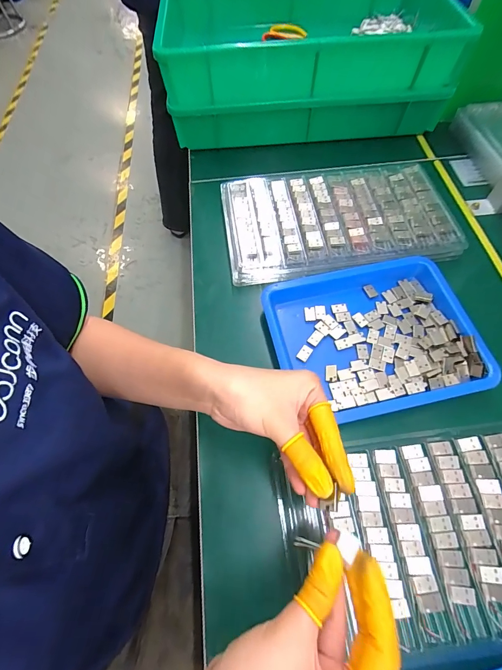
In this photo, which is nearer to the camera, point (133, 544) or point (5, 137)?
point (133, 544)

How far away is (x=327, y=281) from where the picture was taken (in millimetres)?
394

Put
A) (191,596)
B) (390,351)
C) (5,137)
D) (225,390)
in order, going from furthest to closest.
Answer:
1. (5,137)
2. (191,596)
3. (390,351)
4. (225,390)

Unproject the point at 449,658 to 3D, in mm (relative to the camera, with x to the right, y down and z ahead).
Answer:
(151, 246, 249)

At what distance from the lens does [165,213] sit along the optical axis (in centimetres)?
142.2

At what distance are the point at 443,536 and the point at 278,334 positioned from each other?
240 millimetres

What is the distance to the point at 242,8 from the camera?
59.8 centimetres

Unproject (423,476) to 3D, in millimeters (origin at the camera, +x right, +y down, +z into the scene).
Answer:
(161, 132, 306)

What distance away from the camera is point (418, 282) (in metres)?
0.406

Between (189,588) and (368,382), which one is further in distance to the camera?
(189,588)

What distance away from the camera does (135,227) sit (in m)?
1.575

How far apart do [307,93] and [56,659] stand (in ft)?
2.103

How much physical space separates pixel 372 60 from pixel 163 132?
858 mm

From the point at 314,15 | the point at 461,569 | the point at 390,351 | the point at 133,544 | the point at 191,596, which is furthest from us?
the point at 314,15

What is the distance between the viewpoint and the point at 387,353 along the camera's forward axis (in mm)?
363

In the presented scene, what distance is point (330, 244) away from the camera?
41.9 cm

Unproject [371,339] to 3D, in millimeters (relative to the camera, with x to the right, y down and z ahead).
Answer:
(137, 5, 372)

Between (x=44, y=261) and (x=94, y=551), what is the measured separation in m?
0.242

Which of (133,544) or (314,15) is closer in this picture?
(133,544)

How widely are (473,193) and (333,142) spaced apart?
9.20 inches

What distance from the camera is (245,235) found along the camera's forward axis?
1.393ft

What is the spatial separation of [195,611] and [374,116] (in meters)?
0.734

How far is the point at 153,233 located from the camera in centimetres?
151.2
